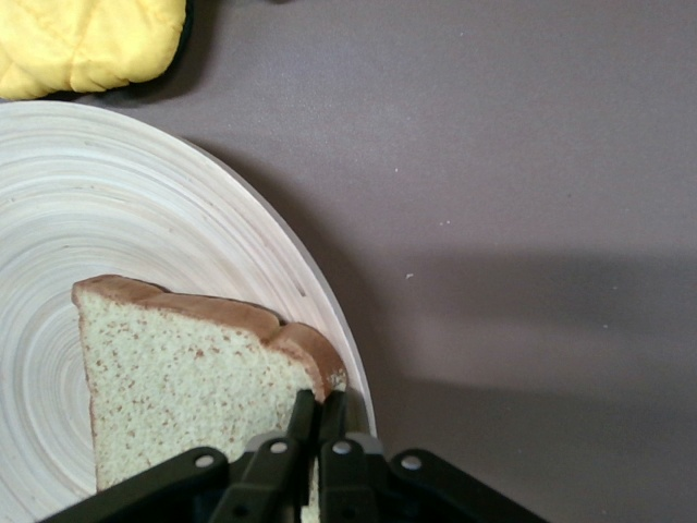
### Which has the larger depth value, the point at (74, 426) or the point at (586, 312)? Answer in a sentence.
For the point at (74, 426) versus the point at (586, 312), the deeper object is the point at (74, 426).

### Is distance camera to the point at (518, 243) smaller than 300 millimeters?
yep

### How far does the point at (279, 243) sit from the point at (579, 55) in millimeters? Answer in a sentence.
From the point at (579, 55) to the point at (279, 243) it is 139 millimeters.

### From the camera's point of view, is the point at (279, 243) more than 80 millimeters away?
yep

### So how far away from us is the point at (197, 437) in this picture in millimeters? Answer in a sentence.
The estimated depth of the point at (197, 437) from the camera is 184 millimeters.

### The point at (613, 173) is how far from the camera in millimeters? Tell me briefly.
The depth of the point at (613, 173) is 167 millimeters.

